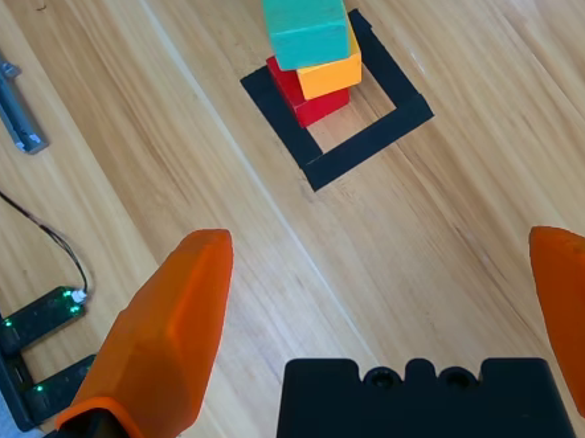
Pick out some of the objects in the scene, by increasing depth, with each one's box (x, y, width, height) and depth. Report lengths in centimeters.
orange block: [296, 24, 67, 75]; 31.1 cm
red block: [267, 57, 82, 70]; 35.9 cm
black square tape outline: [241, 9, 192, 182]; 37.5 cm

